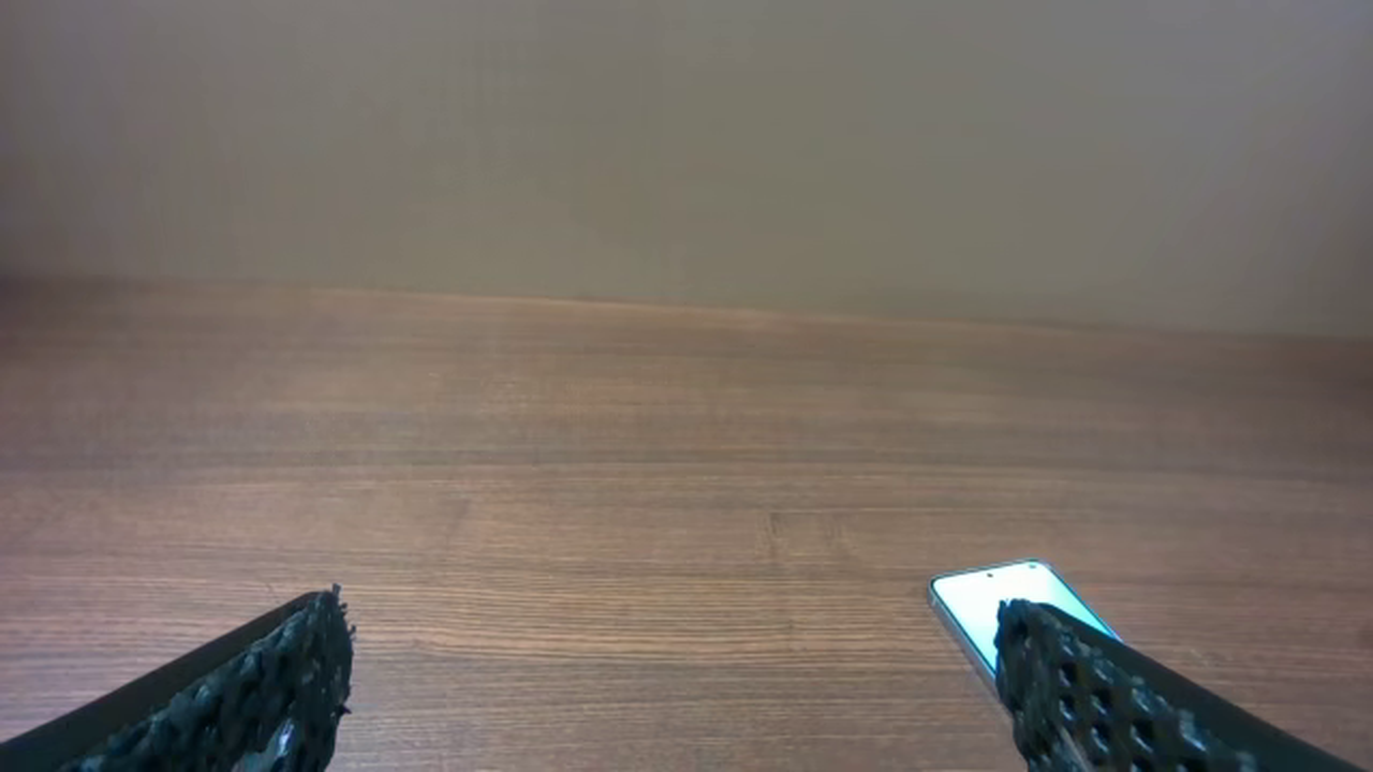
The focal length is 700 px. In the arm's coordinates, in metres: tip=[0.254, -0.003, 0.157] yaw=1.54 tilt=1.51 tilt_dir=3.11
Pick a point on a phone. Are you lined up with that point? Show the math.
Phone: pixel (970, 590)
Where the gripper would land if lowered straight down: below the picture
Gap right in the picture ≈ 0.148 m
Gap up in the picture ≈ 0.178 m
Picture right, in the arm's axes = (cos(yaw), sin(yaw)) = (cos(1.54), sin(1.54)) = (0.031, 1.000)
Picture up, in the arm's axes = (-sin(yaw), cos(yaw)) = (-1.000, 0.031)
Move = gap right · picture right + gap up · picture up = 0.148 · (0.031, 1.000) + 0.178 · (-1.000, 0.031) = (-0.173, 0.154) m
Target = tip + move = (0.254, -0.003) + (-0.173, 0.154) = (0.081, 0.151) m
Length of the move = √((-0.173)² + 0.154²) = 0.232 m
Lined up (within 0.02 m)? 0.232 ≥ 0.02, so no
